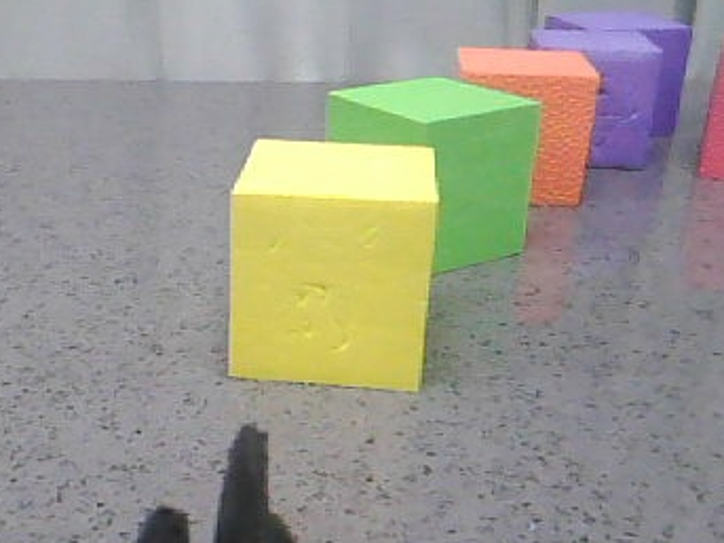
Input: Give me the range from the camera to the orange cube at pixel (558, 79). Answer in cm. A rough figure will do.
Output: The orange cube at pixel (558, 79) sits about 46 cm away.
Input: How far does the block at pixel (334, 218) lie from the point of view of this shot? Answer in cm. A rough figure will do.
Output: That's 30 cm.
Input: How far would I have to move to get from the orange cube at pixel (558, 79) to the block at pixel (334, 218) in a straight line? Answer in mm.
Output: Around 212 mm.
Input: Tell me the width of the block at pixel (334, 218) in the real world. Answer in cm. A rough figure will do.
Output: About 6 cm across.
